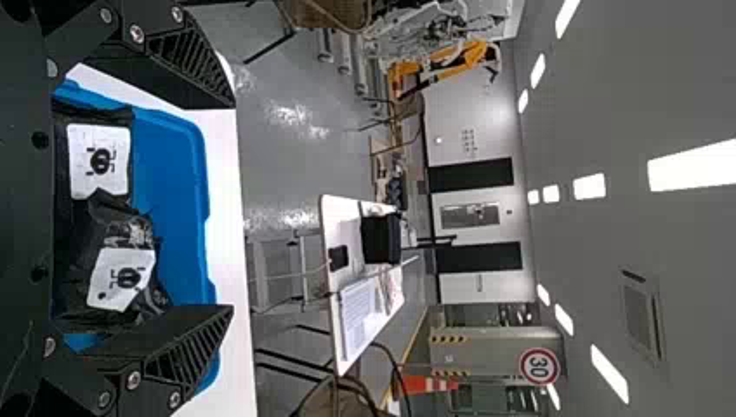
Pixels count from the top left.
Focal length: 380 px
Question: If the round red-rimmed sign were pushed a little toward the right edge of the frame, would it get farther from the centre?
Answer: yes

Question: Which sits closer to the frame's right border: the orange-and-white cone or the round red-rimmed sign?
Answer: the round red-rimmed sign

